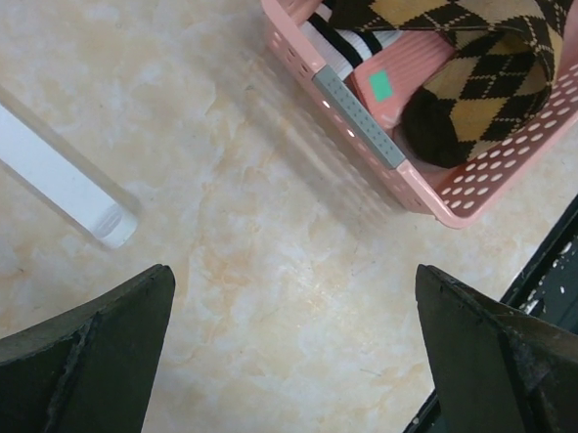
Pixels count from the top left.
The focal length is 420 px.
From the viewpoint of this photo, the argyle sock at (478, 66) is 31 centimeters away.
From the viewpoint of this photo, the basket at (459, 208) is 30 centimeters away.
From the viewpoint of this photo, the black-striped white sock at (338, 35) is 31 centimeters away.
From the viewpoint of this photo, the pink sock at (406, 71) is 32 centimeters away.
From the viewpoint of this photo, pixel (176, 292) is 34 centimeters away.
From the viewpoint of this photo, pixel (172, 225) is 34 centimeters away.
